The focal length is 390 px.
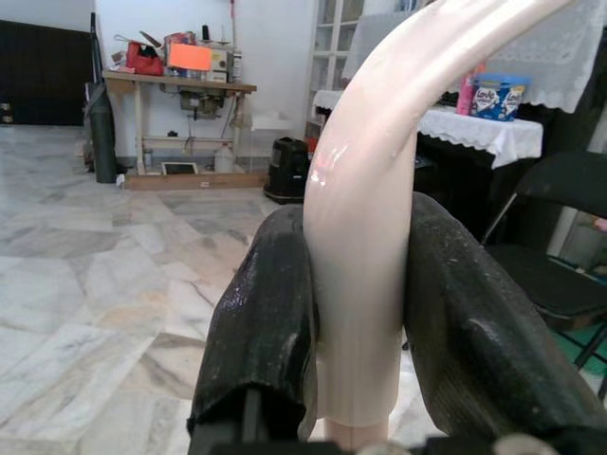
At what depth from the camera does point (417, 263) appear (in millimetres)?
70

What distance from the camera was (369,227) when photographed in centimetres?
6.8

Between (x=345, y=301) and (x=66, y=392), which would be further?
(x=66, y=392)

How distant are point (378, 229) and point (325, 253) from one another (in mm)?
11

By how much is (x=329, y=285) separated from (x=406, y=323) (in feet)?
0.06

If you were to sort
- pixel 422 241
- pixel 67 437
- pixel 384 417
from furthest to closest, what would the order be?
pixel 67 437 > pixel 384 417 > pixel 422 241

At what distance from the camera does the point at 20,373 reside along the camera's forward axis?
1046 millimetres

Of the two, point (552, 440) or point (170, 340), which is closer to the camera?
point (552, 440)

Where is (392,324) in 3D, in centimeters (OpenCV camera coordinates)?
(1.8, 2.2, 8.1)

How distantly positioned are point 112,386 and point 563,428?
1.19 meters

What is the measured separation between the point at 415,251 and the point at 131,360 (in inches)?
48.95

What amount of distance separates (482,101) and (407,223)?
5.692 ft

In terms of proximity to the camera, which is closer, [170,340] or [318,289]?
[318,289]

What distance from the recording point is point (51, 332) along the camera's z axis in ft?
3.93

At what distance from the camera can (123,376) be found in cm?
106.7

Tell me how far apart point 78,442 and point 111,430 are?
68 mm

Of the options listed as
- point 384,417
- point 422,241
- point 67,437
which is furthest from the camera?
point 67,437

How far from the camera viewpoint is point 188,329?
127.6 cm

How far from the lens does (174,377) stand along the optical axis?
3.544 feet

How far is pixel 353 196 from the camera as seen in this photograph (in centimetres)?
6.6

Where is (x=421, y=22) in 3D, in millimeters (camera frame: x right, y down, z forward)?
(20, -34, 65)

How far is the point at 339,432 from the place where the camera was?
0.314 feet

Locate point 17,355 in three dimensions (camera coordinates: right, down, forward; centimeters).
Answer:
(-82.0, 38.3, 109.9)
